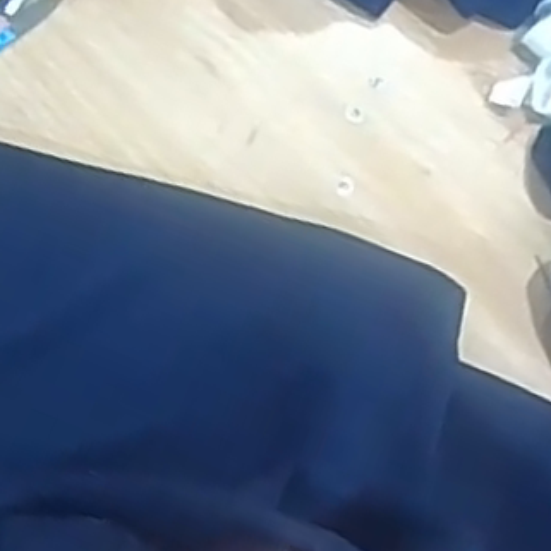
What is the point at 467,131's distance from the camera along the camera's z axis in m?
0.59

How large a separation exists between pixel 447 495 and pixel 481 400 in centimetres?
4.8

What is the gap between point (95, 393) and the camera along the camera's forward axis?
497mm

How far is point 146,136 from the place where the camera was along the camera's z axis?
577mm

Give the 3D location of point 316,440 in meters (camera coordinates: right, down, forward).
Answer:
(0.018, 0.072, 0.496)

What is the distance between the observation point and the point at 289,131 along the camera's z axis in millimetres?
580

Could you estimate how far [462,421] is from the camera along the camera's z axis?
50.6 cm

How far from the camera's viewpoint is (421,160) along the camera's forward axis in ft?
1.90

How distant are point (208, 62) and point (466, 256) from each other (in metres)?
0.17

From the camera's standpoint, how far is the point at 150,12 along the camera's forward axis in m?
0.60

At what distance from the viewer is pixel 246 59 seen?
0.59 metres

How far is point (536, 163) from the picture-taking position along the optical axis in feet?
1.90

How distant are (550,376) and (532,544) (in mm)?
82

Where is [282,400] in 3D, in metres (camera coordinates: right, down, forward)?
(0.003, 0.056, 0.504)

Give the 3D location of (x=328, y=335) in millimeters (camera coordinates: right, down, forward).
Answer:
(24, 27, 511)

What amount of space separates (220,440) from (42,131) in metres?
0.19

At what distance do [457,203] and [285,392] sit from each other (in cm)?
14.4
